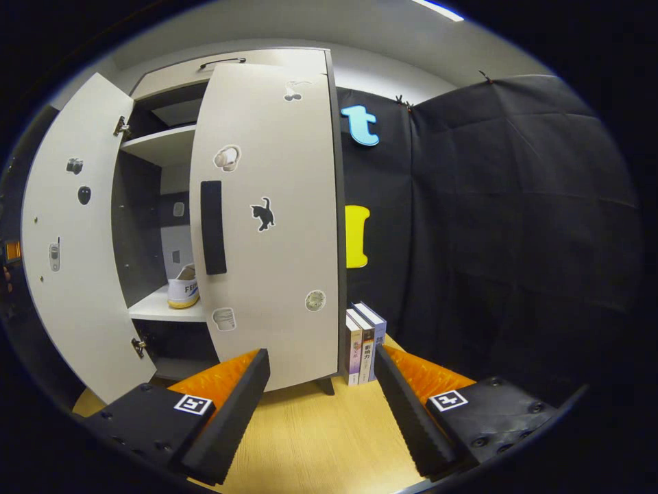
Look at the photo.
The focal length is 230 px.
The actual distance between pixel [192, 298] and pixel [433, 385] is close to 19.2 inches.
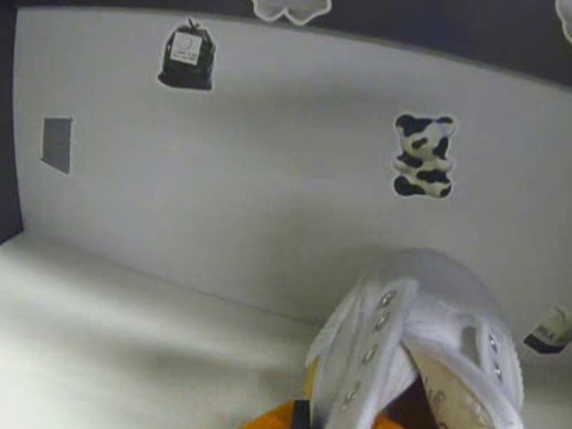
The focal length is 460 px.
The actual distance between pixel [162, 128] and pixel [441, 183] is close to 6.6 inches.
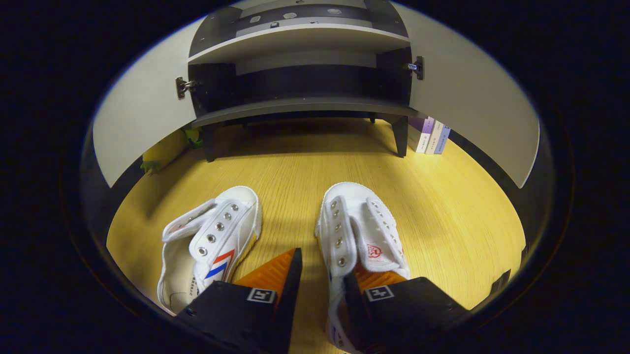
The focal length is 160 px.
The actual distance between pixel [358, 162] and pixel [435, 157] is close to 9.6 inches.
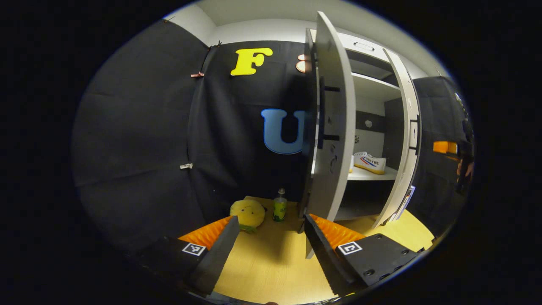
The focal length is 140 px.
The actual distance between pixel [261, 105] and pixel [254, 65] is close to 14.2 inches.
